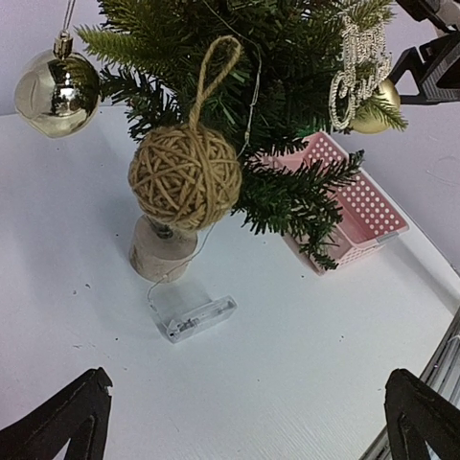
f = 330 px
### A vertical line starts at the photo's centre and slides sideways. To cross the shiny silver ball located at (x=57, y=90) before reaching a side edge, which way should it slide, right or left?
Left.

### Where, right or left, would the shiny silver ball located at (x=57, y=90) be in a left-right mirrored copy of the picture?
Right.

